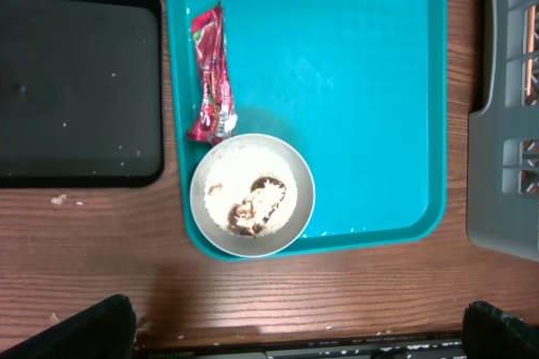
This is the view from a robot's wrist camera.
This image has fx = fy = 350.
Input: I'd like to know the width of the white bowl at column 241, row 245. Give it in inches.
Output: roughly 4.8in
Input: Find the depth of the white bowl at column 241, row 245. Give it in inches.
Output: roughly 13.6in
